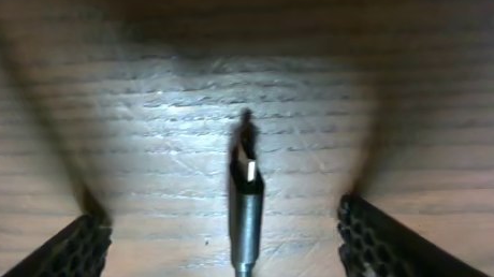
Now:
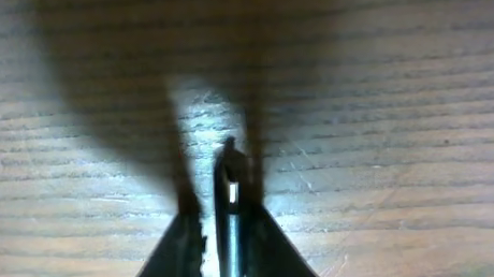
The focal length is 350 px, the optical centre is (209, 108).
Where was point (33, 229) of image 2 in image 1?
[28, 206]
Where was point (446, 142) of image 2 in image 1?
[472, 122]
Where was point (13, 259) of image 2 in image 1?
[8, 237]
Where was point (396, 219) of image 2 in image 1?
[410, 203]
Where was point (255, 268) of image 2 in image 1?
on the gripper
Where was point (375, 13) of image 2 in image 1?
out of view
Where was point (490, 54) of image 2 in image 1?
out of view
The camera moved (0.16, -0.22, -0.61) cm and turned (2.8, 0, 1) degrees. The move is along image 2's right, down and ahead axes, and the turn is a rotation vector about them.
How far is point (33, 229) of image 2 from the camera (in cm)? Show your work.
In image 1: (28, 206)
Lens distortion: small
Without the rotation = (28, 206) rotated by (-2.8, 0, -1) degrees = (27, 228)
Shift in x = 27 - 33 = -6 px, too small to triangulate
Estimated depth: about 9.6 cm
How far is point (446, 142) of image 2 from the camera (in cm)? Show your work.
In image 1: (472, 122)
Lens distortion: small
Without the rotation = (472, 122) rotated by (-2.8, 0, -1) degrees = (473, 135)
Shift in x = 473 - 446 = 27 px
Pixels from centre = 473 - 209 = 264 px
Depth = (focal length * move right - pixels from centre * move ahead) / shift = (350 * 0.16 - 264 * (-0.61)) / 27 = (56 - (-161.04)) / 27 = 217.04 / 27 = 8.0 cm
